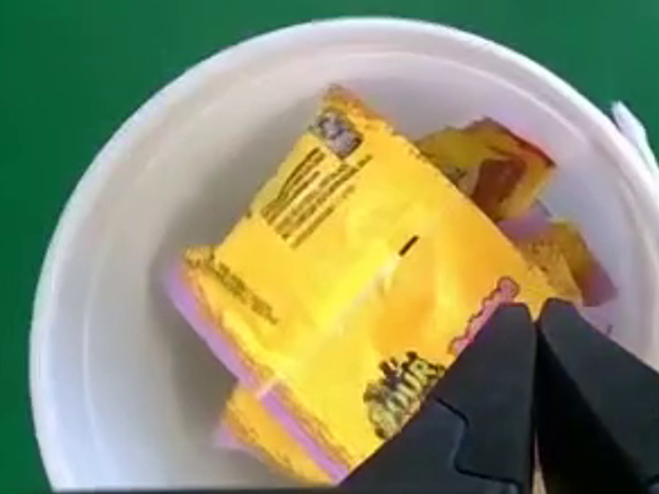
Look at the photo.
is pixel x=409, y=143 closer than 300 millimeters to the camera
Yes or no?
yes
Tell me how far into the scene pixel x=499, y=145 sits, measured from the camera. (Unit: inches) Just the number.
7.5
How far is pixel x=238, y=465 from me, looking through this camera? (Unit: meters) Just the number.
0.211
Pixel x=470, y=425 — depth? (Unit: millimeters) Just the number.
66
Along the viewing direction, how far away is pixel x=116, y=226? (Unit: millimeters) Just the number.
187
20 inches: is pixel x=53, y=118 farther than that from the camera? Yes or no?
no
